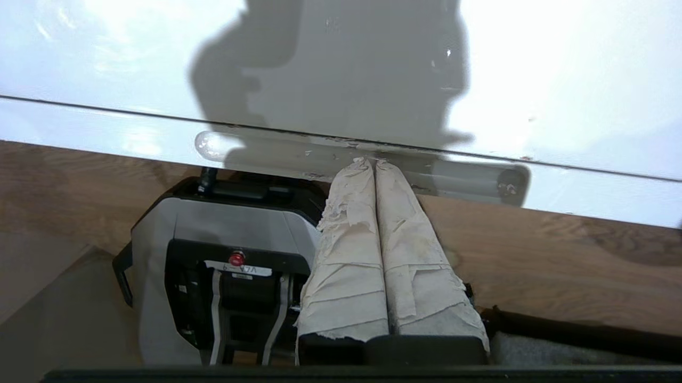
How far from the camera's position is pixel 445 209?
2.558ft

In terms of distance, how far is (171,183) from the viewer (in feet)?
2.82

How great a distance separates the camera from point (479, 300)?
90.9 centimetres

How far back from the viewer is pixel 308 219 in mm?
574

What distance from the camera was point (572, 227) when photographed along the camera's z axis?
0.76 metres

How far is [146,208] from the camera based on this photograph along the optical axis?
923mm

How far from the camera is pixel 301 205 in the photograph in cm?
60.2

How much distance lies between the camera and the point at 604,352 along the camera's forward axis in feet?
2.68
